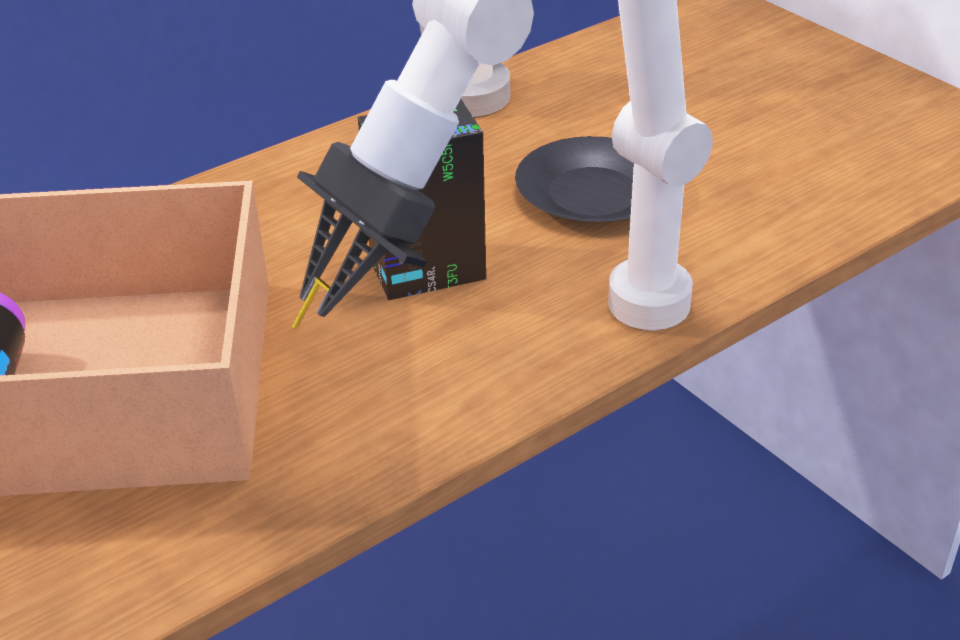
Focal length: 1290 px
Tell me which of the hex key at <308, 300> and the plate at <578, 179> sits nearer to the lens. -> The hex key.
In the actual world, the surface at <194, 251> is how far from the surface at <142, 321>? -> 0.08 m.
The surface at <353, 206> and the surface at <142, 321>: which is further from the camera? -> The surface at <142, 321>.
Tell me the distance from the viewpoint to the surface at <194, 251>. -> 1.21 m.
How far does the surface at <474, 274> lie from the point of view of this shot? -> 1.24 m.
